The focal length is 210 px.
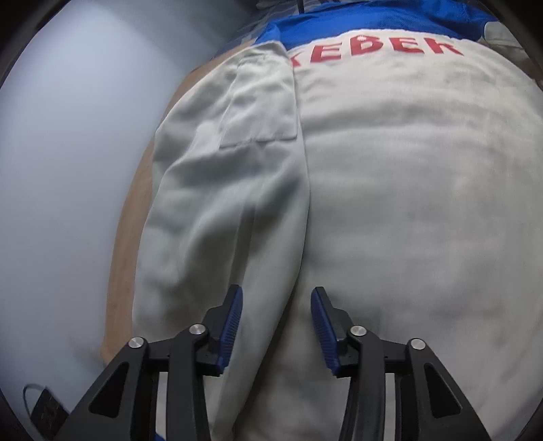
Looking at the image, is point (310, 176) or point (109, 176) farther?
point (109, 176)

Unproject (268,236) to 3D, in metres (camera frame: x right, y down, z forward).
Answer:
(-0.003, 0.003, 0.147)

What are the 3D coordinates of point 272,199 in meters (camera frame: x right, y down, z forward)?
(-0.001, -0.024, 0.152)

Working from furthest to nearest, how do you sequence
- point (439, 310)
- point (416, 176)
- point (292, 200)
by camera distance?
1. point (292, 200)
2. point (416, 176)
3. point (439, 310)

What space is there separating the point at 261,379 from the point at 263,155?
183 millimetres

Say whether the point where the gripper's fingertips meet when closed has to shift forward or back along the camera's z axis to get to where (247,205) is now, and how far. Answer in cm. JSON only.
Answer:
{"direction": "forward", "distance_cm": 2.6}

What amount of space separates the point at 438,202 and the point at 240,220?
141 millimetres

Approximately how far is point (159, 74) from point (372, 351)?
0.695 meters

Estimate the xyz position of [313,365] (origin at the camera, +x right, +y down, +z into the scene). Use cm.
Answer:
(2.6, 8.6, 11.4)

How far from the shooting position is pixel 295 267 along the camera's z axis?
0.444 ft

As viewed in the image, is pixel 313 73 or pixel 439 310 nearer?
pixel 439 310

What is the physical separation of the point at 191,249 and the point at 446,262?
18.2cm

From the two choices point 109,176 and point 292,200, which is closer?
point 292,200

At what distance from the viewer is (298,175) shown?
6.03 inches

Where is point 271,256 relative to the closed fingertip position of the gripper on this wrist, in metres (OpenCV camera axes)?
(-0.003, -0.021, 0.012)

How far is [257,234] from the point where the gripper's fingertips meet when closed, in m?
0.043

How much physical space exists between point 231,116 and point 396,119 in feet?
0.533

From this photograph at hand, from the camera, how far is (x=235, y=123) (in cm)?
18.7

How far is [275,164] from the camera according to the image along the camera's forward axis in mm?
162

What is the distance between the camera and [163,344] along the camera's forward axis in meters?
0.071

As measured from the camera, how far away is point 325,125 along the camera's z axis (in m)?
0.154

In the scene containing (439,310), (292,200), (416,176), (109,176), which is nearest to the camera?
(439,310)

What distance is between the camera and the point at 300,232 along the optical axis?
0.462ft

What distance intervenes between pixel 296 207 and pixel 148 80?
0.577 meters

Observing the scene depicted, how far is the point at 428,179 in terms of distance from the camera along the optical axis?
4.14 inches

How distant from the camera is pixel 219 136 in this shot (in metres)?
0.193

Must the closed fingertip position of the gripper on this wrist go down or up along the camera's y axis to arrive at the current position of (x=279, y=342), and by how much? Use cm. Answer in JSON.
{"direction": "down", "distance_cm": 3.9}
